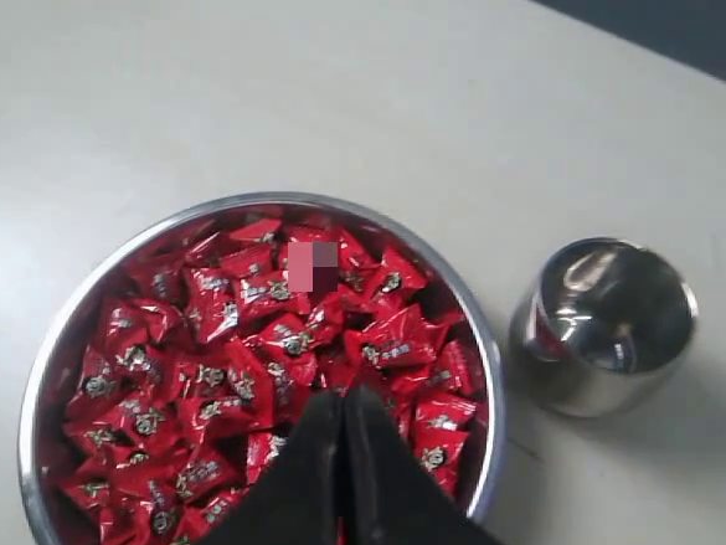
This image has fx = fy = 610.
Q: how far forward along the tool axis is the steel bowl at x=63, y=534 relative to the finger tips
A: 11.9 centimeters
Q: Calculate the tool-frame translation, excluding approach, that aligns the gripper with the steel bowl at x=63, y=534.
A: left 12.5 centimeters, down 13.6 centimeters
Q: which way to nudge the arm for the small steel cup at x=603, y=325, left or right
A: right
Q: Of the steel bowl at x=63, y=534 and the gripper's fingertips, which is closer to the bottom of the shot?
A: the steel bowl at x=63, y=534
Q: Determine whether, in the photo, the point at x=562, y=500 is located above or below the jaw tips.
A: below
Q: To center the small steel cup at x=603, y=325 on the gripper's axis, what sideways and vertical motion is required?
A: right 13.9 centimeters, down 6.9 centimeters
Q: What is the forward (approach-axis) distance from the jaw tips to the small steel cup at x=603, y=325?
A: 19.2 centimeters
